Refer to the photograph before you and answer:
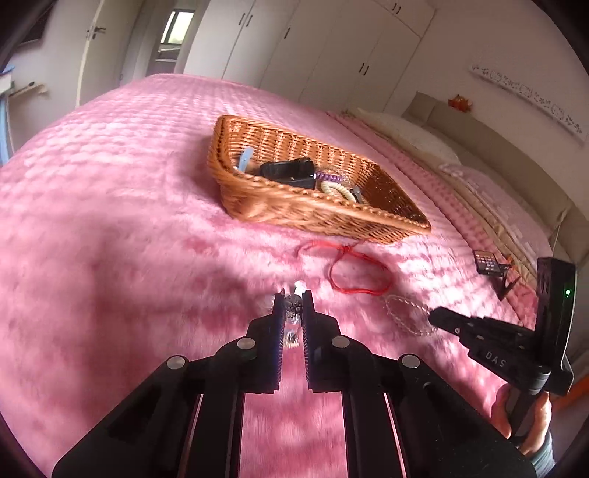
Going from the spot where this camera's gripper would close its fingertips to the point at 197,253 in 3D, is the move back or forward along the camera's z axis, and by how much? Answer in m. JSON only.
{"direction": "forward", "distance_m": 0.037}

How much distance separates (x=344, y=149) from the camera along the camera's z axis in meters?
0.36

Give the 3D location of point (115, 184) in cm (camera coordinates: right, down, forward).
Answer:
(-18.6, -6.2, 17.6)

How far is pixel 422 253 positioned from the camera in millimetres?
345

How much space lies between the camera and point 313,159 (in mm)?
346

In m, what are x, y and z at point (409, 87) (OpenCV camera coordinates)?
(1.230, -1.664, 1.755)

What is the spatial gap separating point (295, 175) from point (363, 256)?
12.1cm

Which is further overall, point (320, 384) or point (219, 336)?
point (219, 336)

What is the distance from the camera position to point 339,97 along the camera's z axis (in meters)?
1.94

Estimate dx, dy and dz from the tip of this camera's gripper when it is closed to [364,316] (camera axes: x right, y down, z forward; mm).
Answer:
(63, 31, 60)

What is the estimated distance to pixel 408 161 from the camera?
3.133ft

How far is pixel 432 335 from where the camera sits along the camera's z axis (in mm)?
205

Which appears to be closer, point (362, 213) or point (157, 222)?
point (157, 222)

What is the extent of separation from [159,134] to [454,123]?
1878mm

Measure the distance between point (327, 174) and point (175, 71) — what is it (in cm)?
247.8

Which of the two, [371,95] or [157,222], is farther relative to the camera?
[371,95]

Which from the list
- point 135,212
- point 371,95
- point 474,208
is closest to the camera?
point 135,212

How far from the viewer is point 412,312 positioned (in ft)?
0.73

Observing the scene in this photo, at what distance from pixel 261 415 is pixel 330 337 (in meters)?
0.07

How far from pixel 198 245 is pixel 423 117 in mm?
2037

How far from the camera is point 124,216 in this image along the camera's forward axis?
15.6 centimetres

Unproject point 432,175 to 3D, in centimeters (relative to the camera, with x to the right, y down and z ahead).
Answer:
(64.4, -31.7, 88.0)

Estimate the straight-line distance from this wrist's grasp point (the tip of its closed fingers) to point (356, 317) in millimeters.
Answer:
84

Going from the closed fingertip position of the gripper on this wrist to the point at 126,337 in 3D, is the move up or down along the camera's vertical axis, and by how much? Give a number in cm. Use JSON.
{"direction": "down", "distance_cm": 2.1}

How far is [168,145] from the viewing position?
0.27 metres

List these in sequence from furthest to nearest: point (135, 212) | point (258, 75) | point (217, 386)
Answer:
point (258, 75) > point (135, 212) > point (217, 386)

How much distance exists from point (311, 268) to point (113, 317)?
0.17 metres
